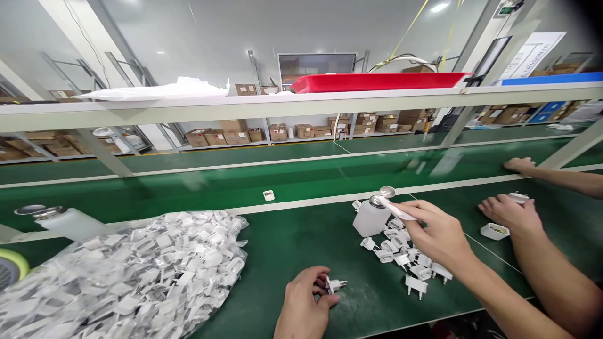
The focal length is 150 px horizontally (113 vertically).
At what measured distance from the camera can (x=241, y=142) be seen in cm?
312.8

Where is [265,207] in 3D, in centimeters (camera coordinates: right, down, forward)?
(-11.0, 17.0, 47.9)

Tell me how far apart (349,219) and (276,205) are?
9.44 inches

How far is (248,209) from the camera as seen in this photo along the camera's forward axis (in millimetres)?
477

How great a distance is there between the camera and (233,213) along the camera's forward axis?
1.555ft

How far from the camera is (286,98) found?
1.136ft

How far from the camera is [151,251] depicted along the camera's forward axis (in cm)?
35.1

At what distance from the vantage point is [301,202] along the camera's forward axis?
49.2 centimetres

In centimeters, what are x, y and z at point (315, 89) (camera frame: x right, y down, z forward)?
(4.0, -24.8, 34.9)

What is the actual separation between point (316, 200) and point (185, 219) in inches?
15.16

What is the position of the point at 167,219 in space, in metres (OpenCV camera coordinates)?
(-0.360, 0.184, 0.403)

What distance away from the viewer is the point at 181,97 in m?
0.300

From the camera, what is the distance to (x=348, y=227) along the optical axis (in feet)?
1.449

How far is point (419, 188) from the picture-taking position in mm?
538
